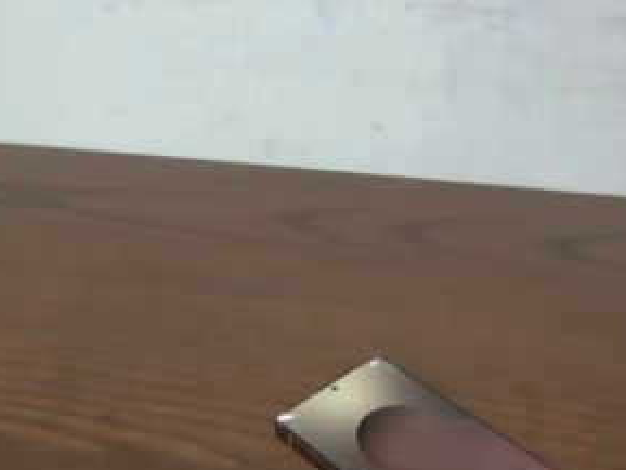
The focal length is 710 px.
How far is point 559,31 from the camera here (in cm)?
55.9

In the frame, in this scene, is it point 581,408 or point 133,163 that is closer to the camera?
point 581,408

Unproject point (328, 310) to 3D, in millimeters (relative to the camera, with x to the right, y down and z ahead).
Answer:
(9, 47, 430)

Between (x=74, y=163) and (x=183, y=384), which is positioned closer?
(x=183, y=384)

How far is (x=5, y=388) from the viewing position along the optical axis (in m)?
0.34

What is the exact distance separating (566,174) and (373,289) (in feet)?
0.81

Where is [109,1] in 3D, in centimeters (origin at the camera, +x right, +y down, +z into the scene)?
(-16.3, -18.5, 56.4)

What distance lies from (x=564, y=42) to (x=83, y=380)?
435mm

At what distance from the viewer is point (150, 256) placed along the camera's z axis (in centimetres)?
46.8

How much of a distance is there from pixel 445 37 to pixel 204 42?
190 millimetres

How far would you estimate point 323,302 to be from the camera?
17.21 inches

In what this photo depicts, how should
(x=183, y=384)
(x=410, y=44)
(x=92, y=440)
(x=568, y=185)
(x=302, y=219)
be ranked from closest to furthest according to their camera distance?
1. (x=92, y=440)
2. (x=183, y=384)
3. (x=302, y=219)
4. (x=410, y=44)
5. (x=568, y=185)

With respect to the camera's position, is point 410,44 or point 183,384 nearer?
point 183,384

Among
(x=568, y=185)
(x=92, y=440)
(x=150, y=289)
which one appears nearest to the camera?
(x=92, y=440)

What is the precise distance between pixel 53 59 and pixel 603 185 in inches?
18.64

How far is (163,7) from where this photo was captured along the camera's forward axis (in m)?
0.56

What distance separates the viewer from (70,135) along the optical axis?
614mm

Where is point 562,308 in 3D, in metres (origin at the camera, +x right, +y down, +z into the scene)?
(0.157, 0.047, 0.454)

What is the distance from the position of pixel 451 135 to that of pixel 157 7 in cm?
25.9

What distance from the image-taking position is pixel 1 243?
18.47 inches

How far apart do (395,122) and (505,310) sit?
211 millimetres

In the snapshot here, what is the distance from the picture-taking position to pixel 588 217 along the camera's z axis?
57.4 cm

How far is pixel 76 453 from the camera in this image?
31.0 cm
